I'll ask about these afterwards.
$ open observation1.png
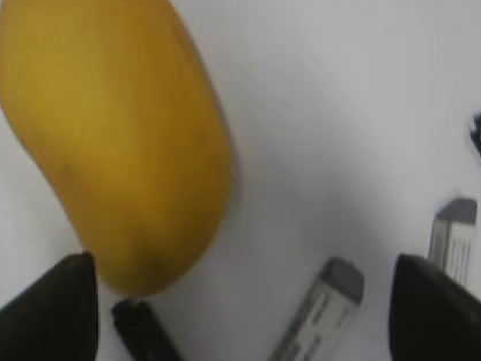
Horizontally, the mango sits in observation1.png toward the left.
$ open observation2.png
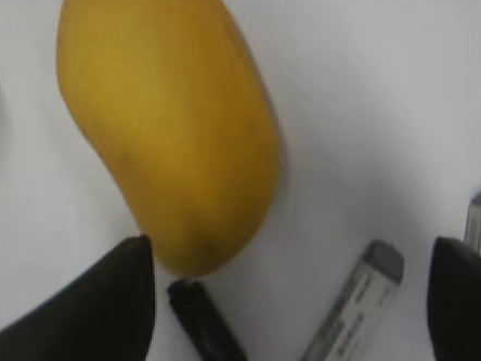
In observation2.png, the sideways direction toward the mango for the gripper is left.
